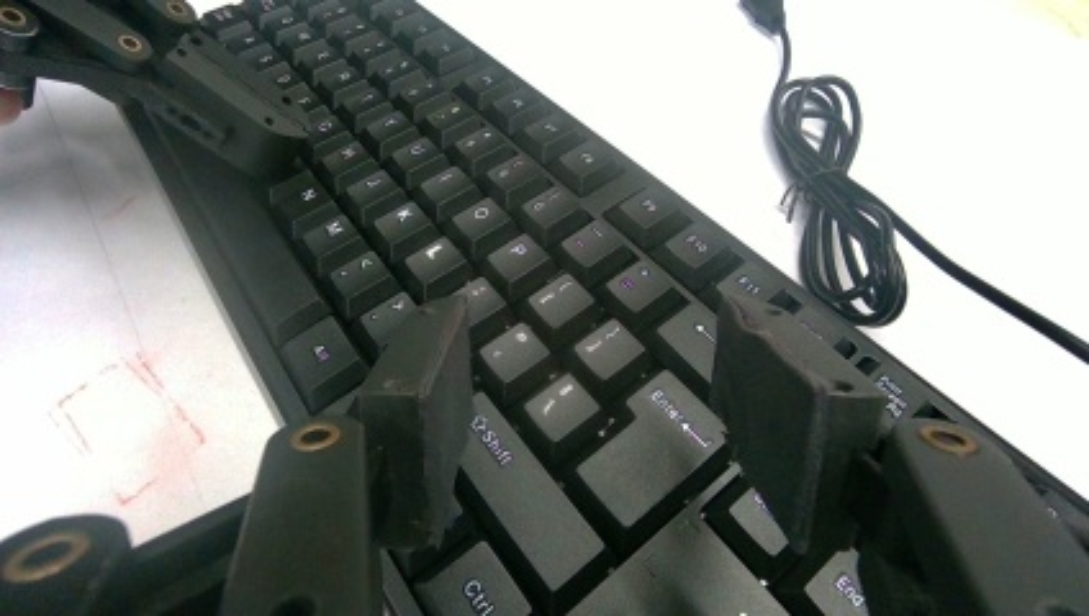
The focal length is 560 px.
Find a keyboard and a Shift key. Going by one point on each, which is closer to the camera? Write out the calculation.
Keyboard: pixel (455, 191), depth ≈ 17.3 cm
Shift key: pixel (545, 542), depth ≈ 11.4 cm
Comparison: 11.4 < 17.3
Answer: Shift key
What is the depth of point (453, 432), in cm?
8.5
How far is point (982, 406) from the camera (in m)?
0.152
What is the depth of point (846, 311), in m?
0.159
